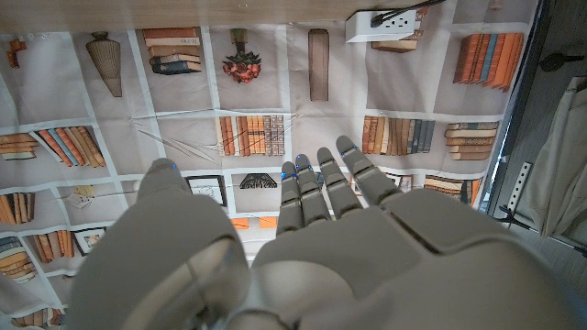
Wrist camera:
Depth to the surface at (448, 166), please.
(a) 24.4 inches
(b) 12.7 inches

(a)

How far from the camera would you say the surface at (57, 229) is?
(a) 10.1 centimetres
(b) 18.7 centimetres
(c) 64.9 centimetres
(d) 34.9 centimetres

(c)

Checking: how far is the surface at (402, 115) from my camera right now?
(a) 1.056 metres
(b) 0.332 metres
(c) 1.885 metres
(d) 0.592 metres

(d)

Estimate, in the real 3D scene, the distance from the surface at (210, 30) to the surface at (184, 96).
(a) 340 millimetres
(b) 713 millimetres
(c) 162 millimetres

(c)

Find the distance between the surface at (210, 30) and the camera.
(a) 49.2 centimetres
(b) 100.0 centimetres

(a)

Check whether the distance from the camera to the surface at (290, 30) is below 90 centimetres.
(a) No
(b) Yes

(b)

